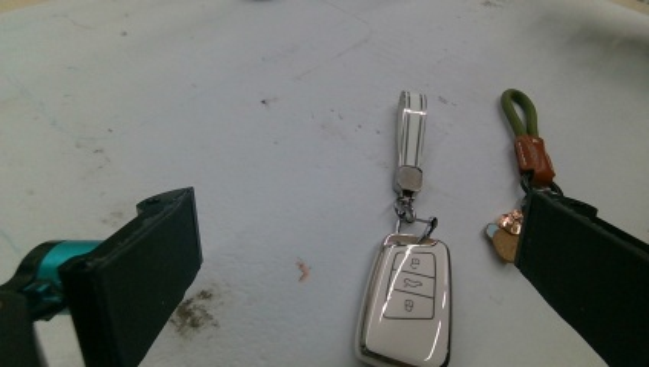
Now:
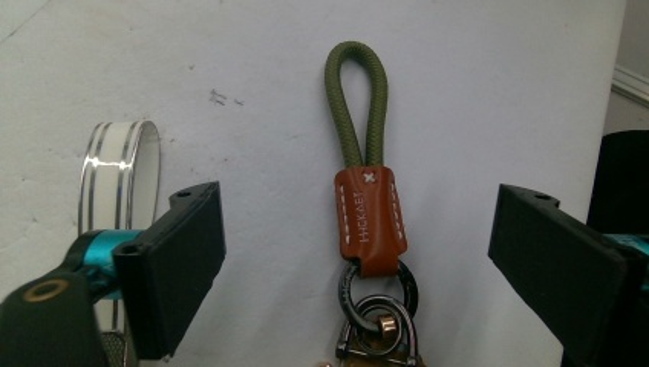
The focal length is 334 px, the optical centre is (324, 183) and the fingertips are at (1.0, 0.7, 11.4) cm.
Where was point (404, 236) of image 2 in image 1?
[553, 170]
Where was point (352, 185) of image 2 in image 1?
[526, 143]
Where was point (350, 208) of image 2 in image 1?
[525, 151]
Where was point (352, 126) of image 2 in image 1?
[519, 123]
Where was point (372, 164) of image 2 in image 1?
[533, 136]
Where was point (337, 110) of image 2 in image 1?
[511, 116]
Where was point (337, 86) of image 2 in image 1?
[510, 107]
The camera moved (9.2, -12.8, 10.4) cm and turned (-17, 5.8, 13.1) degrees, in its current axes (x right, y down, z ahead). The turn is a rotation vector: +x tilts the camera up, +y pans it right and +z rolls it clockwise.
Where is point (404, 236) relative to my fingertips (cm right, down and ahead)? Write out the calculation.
Match in image 1: (553, 170)
Lens distortion: small
Without the rotation = (553, 170) rotated by (17, -5.8, -13.1) degrees = (502, 21)
Shift in y = 21 - 236 = -215 px
Pixels from centre = 21 - 183 = -162 px
Depth = (focal length * move down - pixels from centre * move ahead) / shift = (334 * (-12.8) - (-162) * 10.4) / (-215) = (-4275.2 - (-1684.8)) / (-215) = -2590.4 / (-215) = 12.0 cm
Right of the camera = (x - centre x) * depth / focal length = (404 - 324) * 12.0 / 334 = 2.9 cm
Down from the camera = (y - centre y) * depth / focal length = (236 - 183) * 12.0 / 334 = 1.9 cm
Offset = (right, down, depth) - fingertips = (2.9, 1.9, 12.0) - (1.0, 0.7, 11.4) = (1.9, 1.2, 0.6) cm
Is that point where the fingertips would close? maybe
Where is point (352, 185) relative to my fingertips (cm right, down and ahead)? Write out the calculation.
Match in image 1: (526, 143)
Lens distortion: small
Without the rotation = (526, 143) rotated by (17, -5.8, -13.1) degrees = (474, -3)
Shift in y = -3 - 185 = -188 px
Pixels from centre = -3 - 183 = -186 px
Depth = (focal length * move down - pixels from centre * move ahead) / shift = (334 * (-12.8) - (-186) * 10.4) / (-188) = (-4275.2 - (-1934.4)) / (-188) = -2340.8 / (-188) = 12.5 cm
Right of the camera = (x - centre x) * depth / focal length = (352 - 324) * 12.5 / 334 = 1.0 cm
Down from the camera = (y - centre y) * depth / focal length = (185 - 183) * 12.5 / 334 = 0.1 cm
Offset = (right, down, depth) - fingertips = (1.0, 0.1, 12.5) - (1.0, 0.7, 11.4) = (0.0, -0.6, 1.1) cm
Is that point where the fingertips would close? maybe
